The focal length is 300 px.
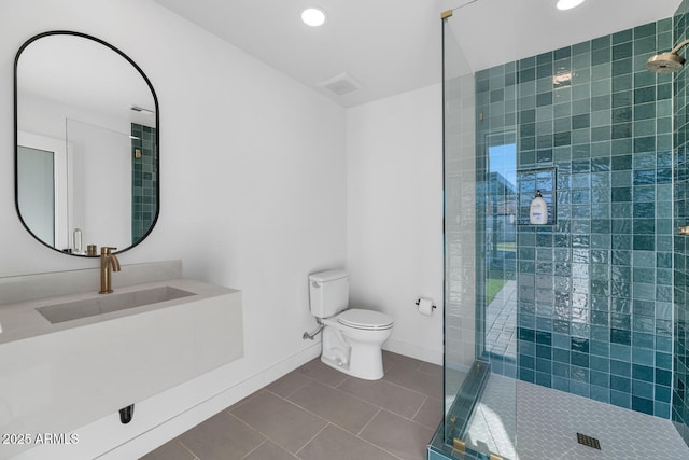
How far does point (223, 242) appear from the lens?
2006 mm

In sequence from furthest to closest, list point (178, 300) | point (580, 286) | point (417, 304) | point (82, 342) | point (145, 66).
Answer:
1. point (417, 304)
2. point (580, 286)
3. point (145, 66)
4. point (178, 300)
5. point (82, 342)

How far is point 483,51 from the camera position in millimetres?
1741

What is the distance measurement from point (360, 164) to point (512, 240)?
174 cm

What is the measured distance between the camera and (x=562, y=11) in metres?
1.76

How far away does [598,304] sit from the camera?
2053 millimetres

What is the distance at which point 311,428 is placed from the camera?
1.81m

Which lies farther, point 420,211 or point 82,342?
point 420,211

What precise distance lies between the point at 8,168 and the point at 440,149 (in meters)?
2.65

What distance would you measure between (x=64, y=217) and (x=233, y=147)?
996mm

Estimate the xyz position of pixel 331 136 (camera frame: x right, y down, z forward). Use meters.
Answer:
(-0.13, -0.92, 2.95)

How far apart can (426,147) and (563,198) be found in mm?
1117

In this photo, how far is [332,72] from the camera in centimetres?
241

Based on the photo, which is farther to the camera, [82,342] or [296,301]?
[296,301]

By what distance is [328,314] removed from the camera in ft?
8.54

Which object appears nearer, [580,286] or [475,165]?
[475,165]

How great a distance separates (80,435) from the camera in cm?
138

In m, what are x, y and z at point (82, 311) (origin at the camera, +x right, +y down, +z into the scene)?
(-1.12, 0.35, 1.28)

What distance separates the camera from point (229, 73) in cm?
203

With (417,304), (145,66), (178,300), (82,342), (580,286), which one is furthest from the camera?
(417,304)

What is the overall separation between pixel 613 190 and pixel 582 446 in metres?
1.57

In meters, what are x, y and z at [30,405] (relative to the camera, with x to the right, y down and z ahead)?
(-0.85, 0.48, 0.81)

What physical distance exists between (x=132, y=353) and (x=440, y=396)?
1939 mm
